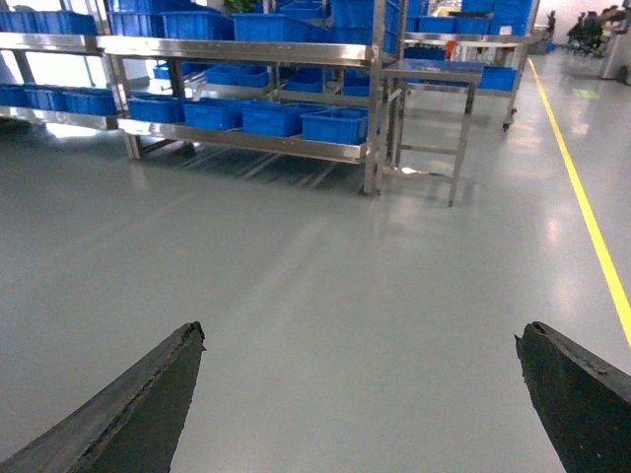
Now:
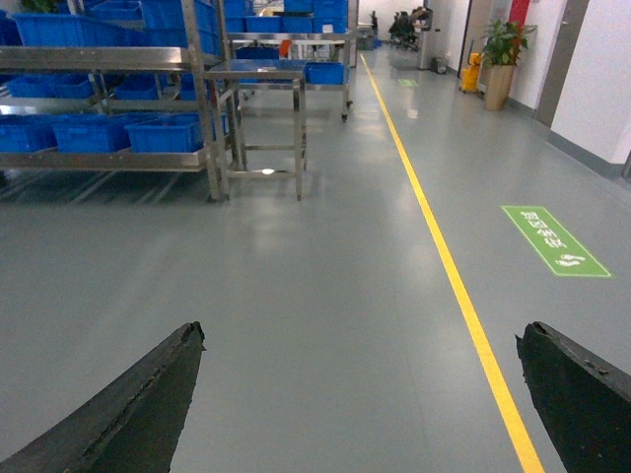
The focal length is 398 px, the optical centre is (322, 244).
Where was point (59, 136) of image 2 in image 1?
[245, 119]
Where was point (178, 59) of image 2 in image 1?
[362, 56]
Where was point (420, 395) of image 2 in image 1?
hidden
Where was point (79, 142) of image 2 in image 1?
[259, 125]
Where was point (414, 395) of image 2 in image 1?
hidden
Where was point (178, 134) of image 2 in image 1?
[347, 127]
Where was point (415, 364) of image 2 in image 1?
hidden
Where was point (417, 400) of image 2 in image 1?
hidden
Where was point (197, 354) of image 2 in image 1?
on the gripper
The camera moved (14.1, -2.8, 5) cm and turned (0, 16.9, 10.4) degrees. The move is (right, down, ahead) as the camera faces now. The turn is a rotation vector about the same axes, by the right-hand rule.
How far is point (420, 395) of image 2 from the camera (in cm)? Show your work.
Match in image 1: hidden, so can't triangulate
Depth by eye ≈ 128.9 cm
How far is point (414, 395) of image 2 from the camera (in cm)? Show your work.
Match in image 1: hidden, so can't triangulate
Depth by eye ≈ 128.9 cm
